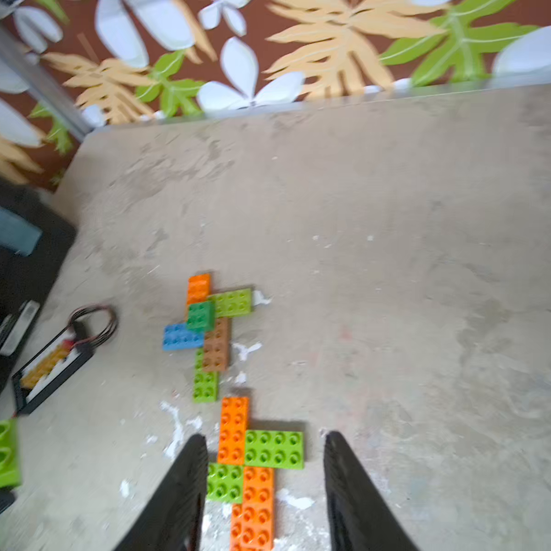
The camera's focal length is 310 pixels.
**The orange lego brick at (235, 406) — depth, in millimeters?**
356mm.

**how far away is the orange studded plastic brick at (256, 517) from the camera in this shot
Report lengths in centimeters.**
30.7cm.

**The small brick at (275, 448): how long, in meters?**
0.062m.

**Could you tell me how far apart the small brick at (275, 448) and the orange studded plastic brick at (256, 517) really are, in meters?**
0.061m.

